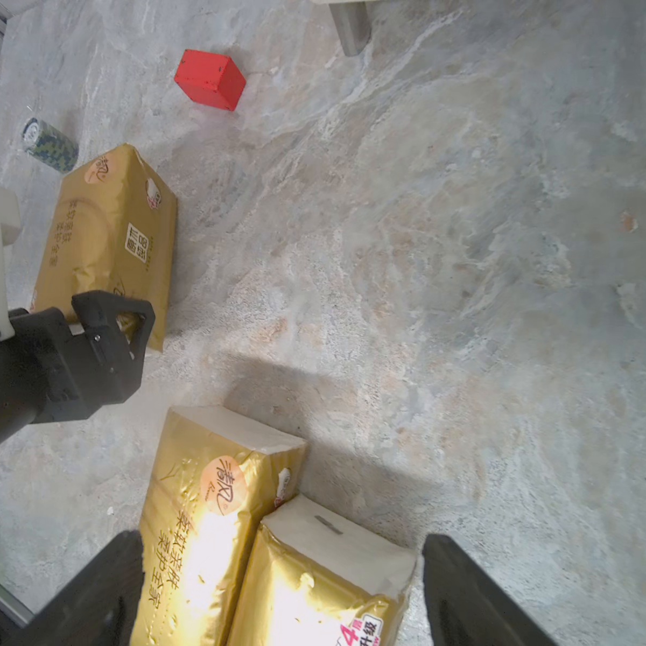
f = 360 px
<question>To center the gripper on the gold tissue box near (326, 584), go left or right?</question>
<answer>right</answer>
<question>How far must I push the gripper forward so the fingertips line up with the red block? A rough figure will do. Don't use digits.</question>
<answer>thirty-three centimetres</answer>
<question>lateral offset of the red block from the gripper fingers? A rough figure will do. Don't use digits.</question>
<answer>seven centimetres to the left</answer>
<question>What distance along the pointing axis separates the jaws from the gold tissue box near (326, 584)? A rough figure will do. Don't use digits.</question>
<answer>five centimetres</answer>
